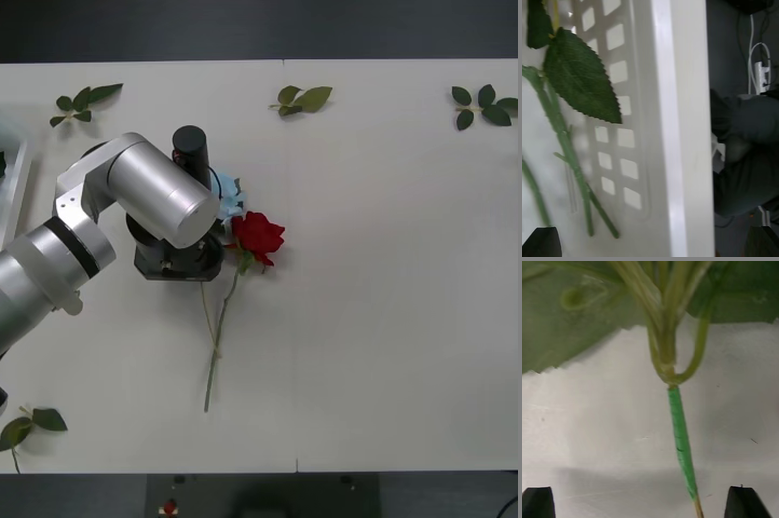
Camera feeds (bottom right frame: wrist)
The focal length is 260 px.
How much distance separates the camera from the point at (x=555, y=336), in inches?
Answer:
3.5
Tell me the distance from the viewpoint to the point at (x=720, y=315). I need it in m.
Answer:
0.085
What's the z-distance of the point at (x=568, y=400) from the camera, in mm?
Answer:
104
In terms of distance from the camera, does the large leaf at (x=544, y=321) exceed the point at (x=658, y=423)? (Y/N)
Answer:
N.
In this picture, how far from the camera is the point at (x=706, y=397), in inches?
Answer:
4.0
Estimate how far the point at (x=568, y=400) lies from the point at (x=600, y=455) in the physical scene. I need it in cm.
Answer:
3.0
